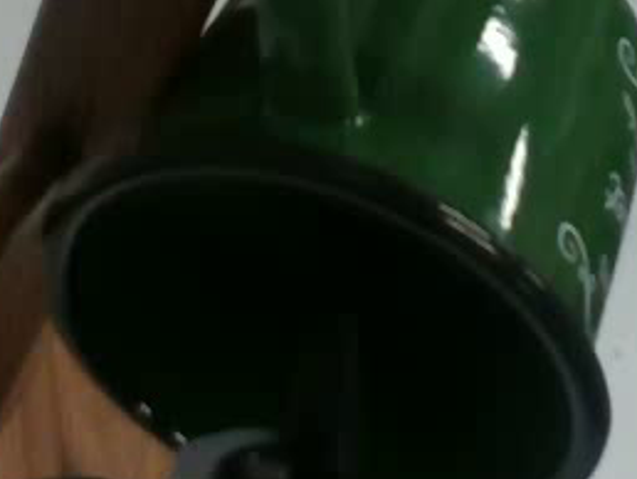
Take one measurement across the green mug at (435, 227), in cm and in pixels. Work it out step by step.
True size ≈ 7.6 cm
Edge pixels: (190, 63), (594, 334)
Apparent size = √((594 - 190)² + (334 - 63)²) = 486 px
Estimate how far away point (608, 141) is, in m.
0.238
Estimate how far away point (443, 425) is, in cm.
25.2
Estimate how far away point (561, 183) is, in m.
0.223
